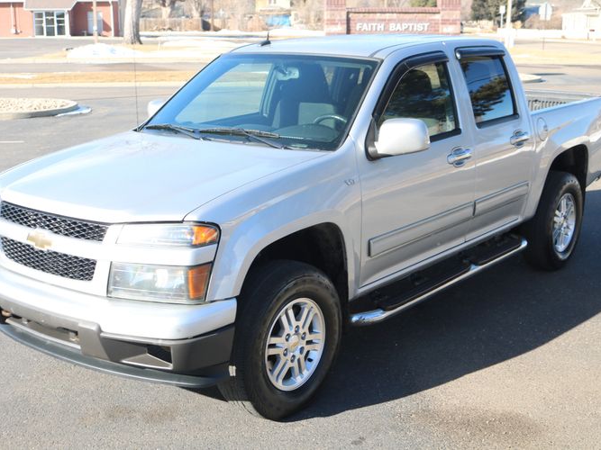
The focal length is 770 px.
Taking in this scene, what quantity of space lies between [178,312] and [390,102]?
1997mm

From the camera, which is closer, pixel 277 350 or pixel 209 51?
pixel 277 350

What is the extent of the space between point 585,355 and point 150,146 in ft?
10.0

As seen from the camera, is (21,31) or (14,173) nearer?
(14,173)

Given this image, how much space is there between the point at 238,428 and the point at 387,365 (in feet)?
3.85

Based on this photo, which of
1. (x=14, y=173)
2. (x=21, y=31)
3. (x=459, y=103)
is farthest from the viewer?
(x=21, y=31)

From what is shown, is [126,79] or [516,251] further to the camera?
[126,79]

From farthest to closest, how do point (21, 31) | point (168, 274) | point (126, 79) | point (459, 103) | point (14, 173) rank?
1. point (21, 31)
2. point (126, 79)
3. point (459, 103)
4. point (14, 173)
5. point (168, 274)

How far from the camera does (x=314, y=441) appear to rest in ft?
12.7

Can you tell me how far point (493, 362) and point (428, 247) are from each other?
2.70 feet

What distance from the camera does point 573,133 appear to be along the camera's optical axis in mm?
6532

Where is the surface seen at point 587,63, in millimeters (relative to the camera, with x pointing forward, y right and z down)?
(36150, 13417, -7550)

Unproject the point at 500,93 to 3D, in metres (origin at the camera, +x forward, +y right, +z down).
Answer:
(5.76, 1.49, -0.98)

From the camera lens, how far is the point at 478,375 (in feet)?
15.3

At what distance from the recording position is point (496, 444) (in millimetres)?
3874

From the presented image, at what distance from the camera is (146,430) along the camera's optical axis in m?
3.94

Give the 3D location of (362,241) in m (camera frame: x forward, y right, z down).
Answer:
(4.38, 0.35, 0.09)

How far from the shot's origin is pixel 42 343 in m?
3.85

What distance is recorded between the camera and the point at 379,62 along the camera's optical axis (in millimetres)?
4739

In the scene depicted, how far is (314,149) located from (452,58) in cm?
150

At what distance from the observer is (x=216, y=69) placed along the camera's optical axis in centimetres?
549

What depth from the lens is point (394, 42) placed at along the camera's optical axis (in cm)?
508

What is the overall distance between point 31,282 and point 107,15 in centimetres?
7567
